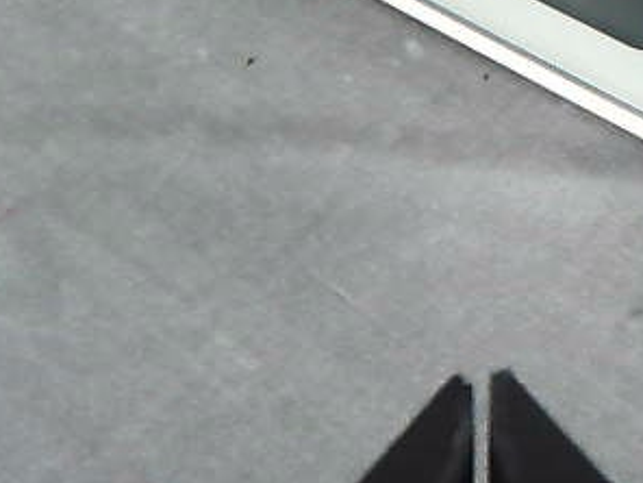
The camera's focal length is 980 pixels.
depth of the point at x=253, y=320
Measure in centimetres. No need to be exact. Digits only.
37
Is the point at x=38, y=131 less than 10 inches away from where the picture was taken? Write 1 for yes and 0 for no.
0
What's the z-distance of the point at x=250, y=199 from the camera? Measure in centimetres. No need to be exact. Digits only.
39
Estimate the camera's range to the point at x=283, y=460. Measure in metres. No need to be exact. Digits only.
0.34
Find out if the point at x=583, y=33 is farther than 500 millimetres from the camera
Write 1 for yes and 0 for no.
0
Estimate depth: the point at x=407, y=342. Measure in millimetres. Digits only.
352
